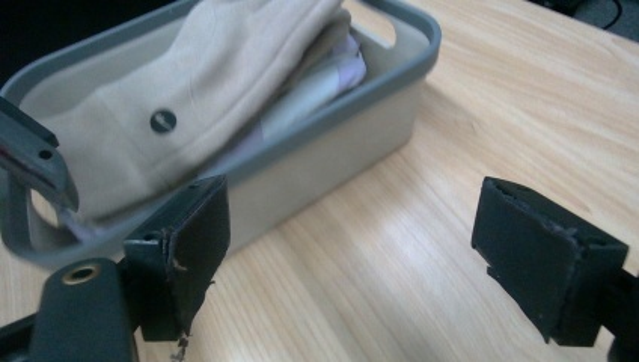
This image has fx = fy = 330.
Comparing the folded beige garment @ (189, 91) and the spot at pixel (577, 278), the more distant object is the folded beige garment @ (189, 91).
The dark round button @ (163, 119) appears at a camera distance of 20 centimetres.
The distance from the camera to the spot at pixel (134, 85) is 20 centimetres.
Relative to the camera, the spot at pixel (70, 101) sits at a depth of 26 centimetres.
